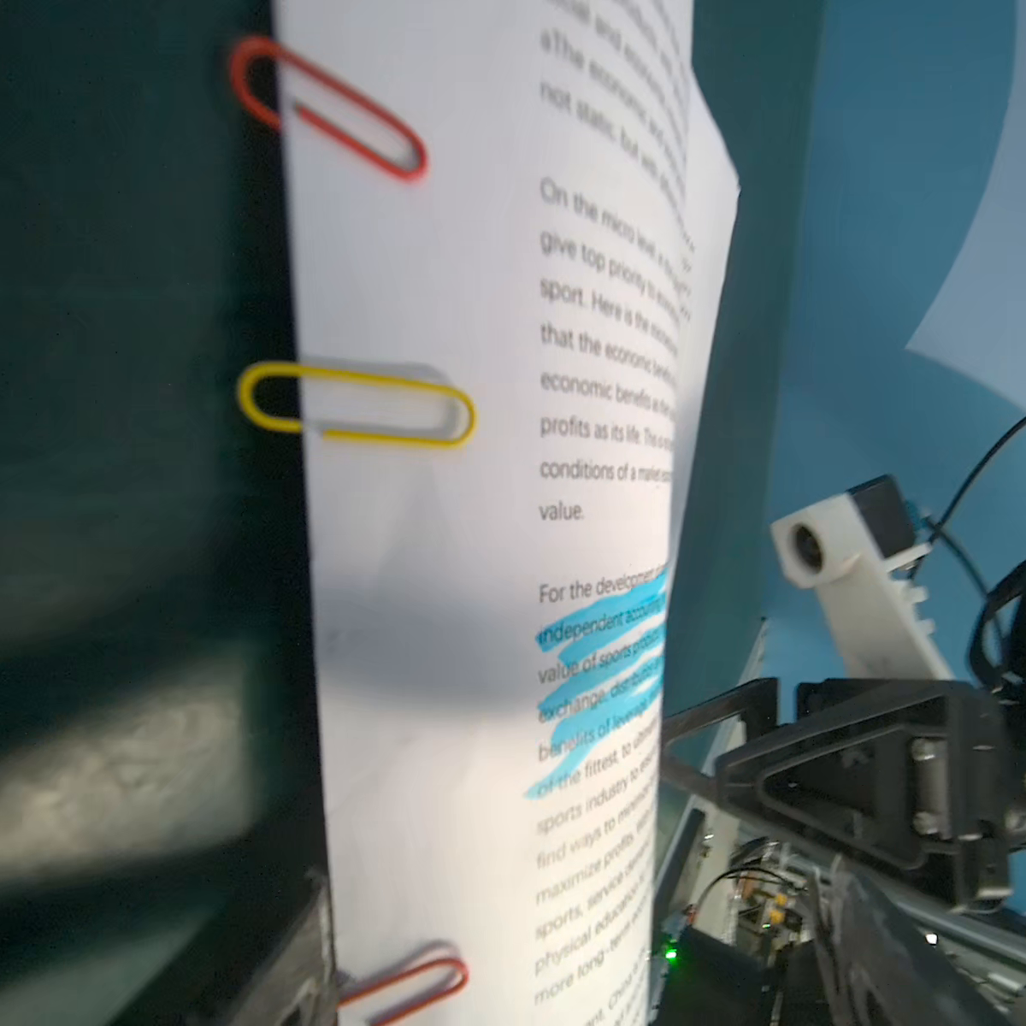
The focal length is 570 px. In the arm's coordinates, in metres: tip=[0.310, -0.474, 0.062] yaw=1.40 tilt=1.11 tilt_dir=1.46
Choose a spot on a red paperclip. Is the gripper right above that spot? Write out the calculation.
Red paperclip: pixel (257, 48)
Spot straight below the gripper: (463, 828)
Error right in the image ≈ -0.002 m
Error up in the image ≈ 0.108 m
Image right, in the arm's axes = (cos(yaw), sin(yaw)) = (cos(1.40), sin(1.40)) = (0.170, 0.985)
Image up, in the arm's axes = (-sin(yaw), cos(yaw)) = (-0.985, 0.170)
Move = error right × image right + error up × image up = -0.002 × (0.170, 0.985) + 0.108 × (-0.985, 0.170) = (-0.107, 0.016) m
Goal = tip + move = (0.310, -0.474) + (-0.107, 0.016) = (0.203, -0.458) m
Length of the move = √((-0.107)² + 0.016²) = 0.108 m
Lined up (within 0.02 m)? 0.108 ≥ 0.02, so no
